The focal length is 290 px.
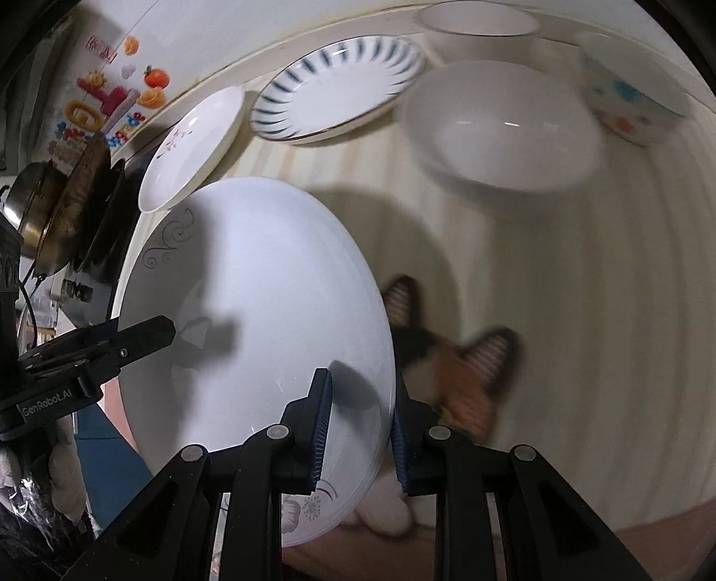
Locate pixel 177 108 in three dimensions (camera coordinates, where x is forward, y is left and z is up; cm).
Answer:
(37.5, 34.1, 35.2)

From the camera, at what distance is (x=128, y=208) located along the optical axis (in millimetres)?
374

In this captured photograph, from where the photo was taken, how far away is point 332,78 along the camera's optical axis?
0.251m

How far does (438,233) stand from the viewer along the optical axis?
0.544 ft

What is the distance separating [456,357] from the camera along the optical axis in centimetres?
14.5

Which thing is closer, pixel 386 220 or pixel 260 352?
pixel 260 352

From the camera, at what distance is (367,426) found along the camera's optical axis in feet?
0.293

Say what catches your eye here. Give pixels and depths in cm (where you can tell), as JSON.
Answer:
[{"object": "spotted bowl", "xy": [632, 101]}, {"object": "plain white bowl", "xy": [502, 128], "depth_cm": 16.7}, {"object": "rimmed bowl", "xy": [478, 18]}]

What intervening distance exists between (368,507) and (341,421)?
85mm

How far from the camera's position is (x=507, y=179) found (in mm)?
158

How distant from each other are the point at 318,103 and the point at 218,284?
0.214 m

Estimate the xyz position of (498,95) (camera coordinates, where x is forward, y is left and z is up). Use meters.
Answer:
(0.174, -0.116, 0.164)

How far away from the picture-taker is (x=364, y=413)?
3.62 inches

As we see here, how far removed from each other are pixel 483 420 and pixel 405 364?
0.055 m

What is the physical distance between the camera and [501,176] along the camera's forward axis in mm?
160

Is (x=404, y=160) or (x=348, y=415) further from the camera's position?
(x=404, y=160)

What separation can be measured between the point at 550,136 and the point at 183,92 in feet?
1.829

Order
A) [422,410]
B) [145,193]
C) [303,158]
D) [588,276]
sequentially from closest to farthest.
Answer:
[422,410] → [588,276] → [303,158] → [145,193]
